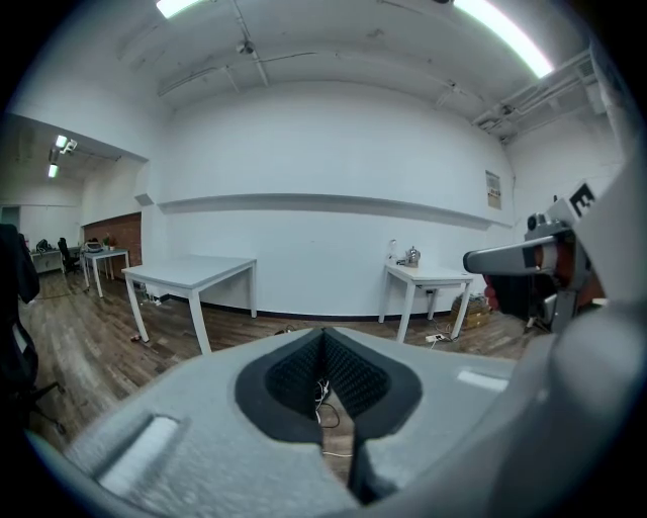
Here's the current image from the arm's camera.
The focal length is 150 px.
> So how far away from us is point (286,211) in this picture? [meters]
1.67
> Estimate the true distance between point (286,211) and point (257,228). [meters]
0.40
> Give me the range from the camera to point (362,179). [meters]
1.48
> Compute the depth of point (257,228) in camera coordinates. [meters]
1.69
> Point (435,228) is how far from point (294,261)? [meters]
1.82
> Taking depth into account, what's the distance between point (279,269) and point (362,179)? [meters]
1.37
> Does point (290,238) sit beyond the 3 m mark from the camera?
nope
